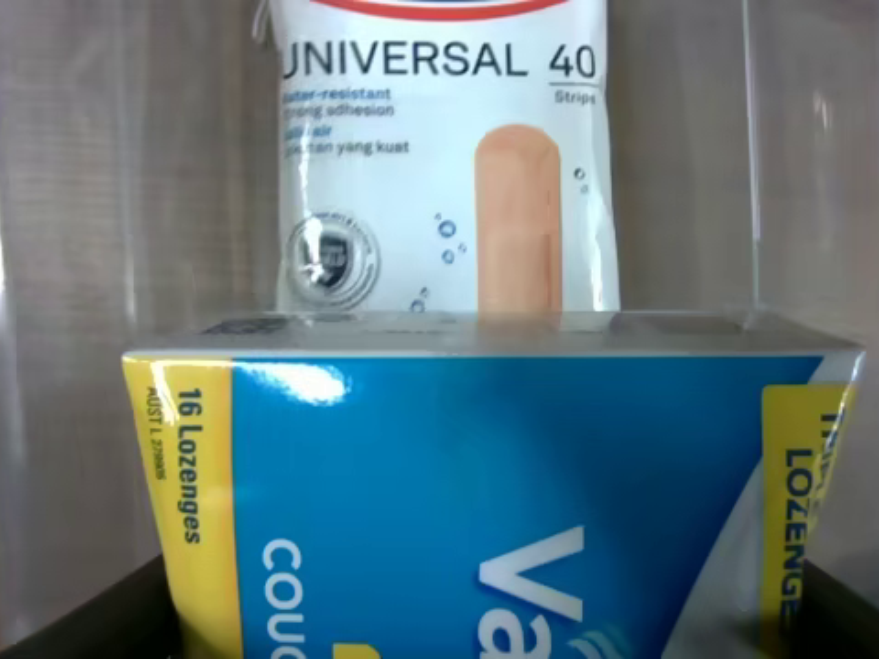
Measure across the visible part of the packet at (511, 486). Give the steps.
Actual size: about 7.3 cm
Opposite edges: (151, 486), (826, 486)
Size in pixels = 826 - 151 = 675 px
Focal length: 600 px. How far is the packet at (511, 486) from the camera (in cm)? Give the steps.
Depth = focal length * actual size / size in pixels = 600 * 7.3 / 675 = 6.5 cm
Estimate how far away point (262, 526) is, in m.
0.063
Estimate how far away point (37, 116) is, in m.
0.163
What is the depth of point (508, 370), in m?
0.061
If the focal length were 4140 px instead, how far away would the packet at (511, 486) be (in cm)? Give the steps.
Depth = focal length * actual size / size in pixels = 4140 * 7.3 / 675 = 44.8 cm
